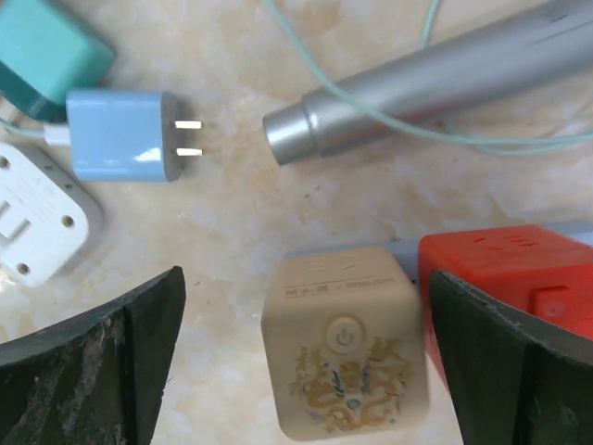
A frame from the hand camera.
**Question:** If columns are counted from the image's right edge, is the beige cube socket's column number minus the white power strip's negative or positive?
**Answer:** Negative.

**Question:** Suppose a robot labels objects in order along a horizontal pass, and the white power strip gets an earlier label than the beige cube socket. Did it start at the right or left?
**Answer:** Left.

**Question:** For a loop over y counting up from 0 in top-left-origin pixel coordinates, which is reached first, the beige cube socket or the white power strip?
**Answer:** The white power strip.

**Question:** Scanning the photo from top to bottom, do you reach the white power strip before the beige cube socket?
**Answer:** Yes.

